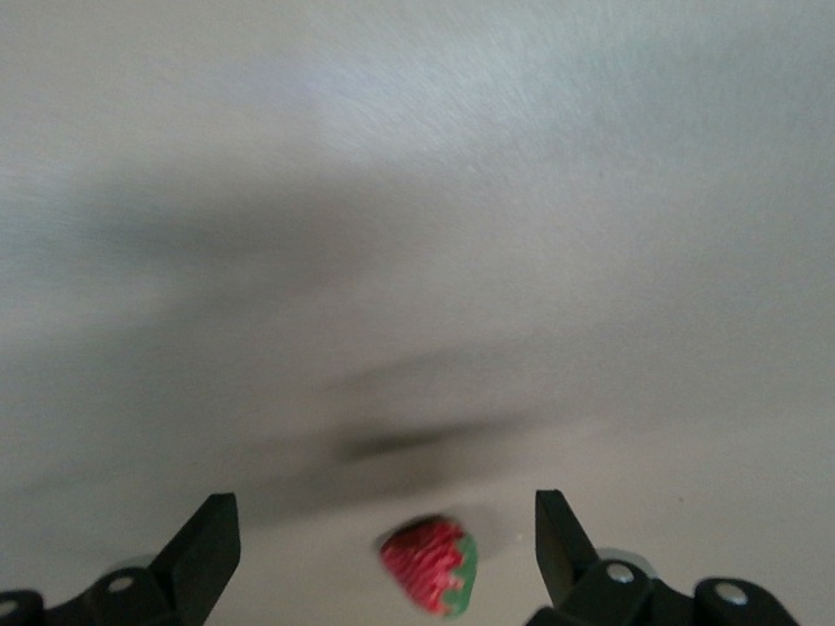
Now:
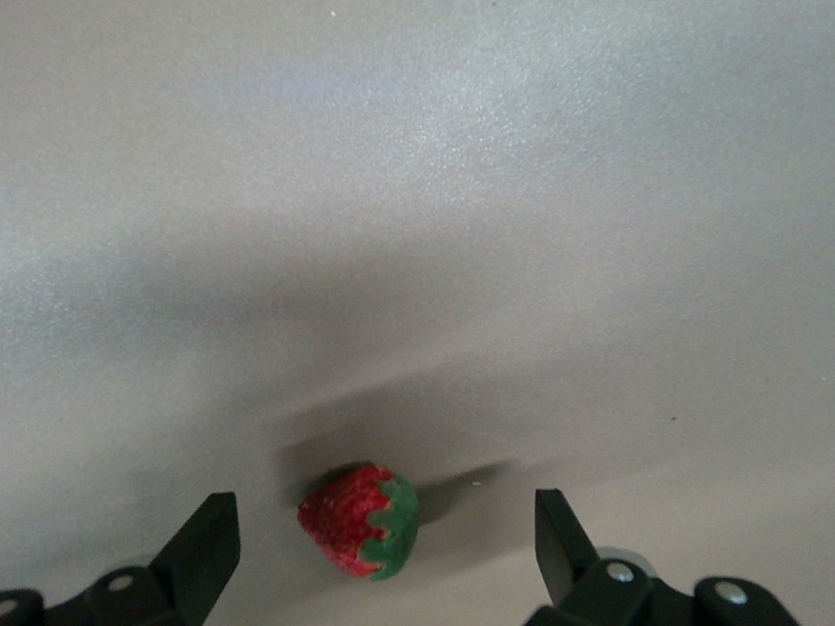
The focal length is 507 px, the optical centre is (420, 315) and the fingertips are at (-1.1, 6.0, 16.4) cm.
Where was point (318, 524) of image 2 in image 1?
[404, 572]
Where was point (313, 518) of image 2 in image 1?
[400, 565]
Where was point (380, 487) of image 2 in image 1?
[456, 544]
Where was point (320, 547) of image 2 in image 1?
[401, 589]
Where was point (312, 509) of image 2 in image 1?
[398, 556]
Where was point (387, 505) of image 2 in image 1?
[462, 560]
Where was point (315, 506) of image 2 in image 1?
[401, 554]
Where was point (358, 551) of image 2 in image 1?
[438, 599]
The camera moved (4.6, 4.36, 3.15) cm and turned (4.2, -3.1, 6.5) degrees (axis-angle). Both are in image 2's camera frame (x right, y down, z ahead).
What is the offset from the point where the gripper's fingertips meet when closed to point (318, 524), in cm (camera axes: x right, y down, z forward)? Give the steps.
Same point in image 1: (404, 572)
Lens distortion: small
Corrected for the turn = (404, 572) rotated by (-4.2, 3.1, -6.5) degrees = (464, 620)
Disparity in x = 464 - 318 = 146 px
Pixels from centre = 464 - 420 = 44 px
Depth = (focal length * move right - pixels from centre * move ahead) / disparity = (507 * 4.6 - 44 * 3.15) / 146 = (2332.2 - 138.6) / 146 = 2193.6 / 146 = 15.0 cm
Right of the camera = (x - centre x) * depth / focal length = (318 - 420) * 15.0 / 507 = -3.0 cm
Down from the camera = (y - centre y) * depth / focal length = (524 - 315) * 15.0 / 507 = 6.2 cm
From the fingertips = (right, down, depth) - fingertips = (-3.0, 6.2, 15.0) - (-1.1, 6.0, 16.4) = (-1.9, 0.2, -1.4) cm
Would the fingertips close on that exact spot? yes
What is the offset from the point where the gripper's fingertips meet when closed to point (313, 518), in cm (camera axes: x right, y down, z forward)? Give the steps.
Same point in image 1: (400, 565)
Lens distortion: small
Corrected for the turn = (400, 565) rotated by (-4.2, 3.1, -6.5) degrees = (459, 612)
Disparity in x = 459 - 313 = 146 px
Pixels from centre = 459 - 420 = 39 px
Depth = (focal length * move right - pixels from centre * move ahead) / disparity = (507 * 4.6 - 39 * 3.15) / 146 = (2332.2 - 122.85) / 146 = 2209.35 / 146 = 15.1 cm
Right of the camera = (x - centre x) * depth / focal length = (313 - 420) * 15.1 / 507 = -3.2 cm
Down from the camera = (y - centre y) * depth / focal length = (518 - 315) * 15.1 / 507 = 6.0 cm
From the fingertips = (right, down, depth) - fingertips = (-3.2, 6.0, 15.1) - (-1.1, 6.0, 16.4) = (-2.1, 0.0, -1.3) cm
Would the fingertips close on that exact spot? maybe
